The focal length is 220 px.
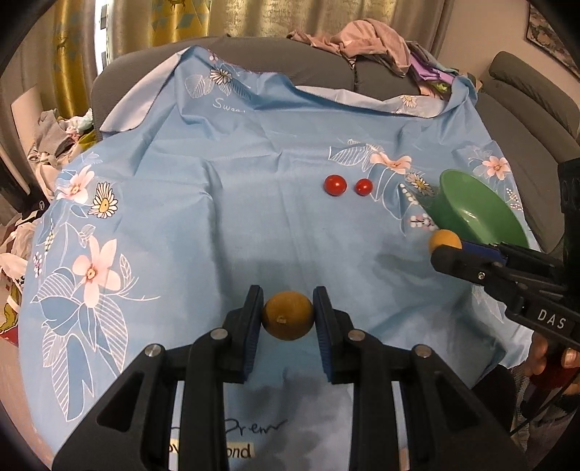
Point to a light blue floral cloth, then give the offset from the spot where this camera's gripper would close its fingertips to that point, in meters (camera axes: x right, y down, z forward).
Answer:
(225, 217), offset (-0.078, -0.058, 0.126)

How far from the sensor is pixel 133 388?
45 millimetres

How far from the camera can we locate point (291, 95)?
488 mm

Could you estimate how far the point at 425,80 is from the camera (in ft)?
1.667

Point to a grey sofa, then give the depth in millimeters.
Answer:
(326, 58), 478 millimeters

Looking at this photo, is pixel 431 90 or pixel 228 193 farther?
pixel 431 90

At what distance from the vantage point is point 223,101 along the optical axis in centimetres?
45.2

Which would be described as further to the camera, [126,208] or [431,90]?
[431,90]

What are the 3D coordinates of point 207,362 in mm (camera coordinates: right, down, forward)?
(-27, 41, 61)

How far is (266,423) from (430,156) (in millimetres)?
632

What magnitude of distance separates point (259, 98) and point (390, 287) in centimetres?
49.2

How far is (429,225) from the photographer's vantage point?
25.5cm

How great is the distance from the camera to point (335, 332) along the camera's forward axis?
8.0cm

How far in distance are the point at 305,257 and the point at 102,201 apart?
29.9 cm

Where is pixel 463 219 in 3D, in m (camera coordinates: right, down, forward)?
(0.206, -0.021, 0.207)

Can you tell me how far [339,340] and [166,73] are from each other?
0.584 m

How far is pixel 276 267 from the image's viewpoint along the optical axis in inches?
8.91

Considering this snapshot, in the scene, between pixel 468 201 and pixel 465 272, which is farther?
pixel 468 201

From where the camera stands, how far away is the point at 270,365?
5.79 inches
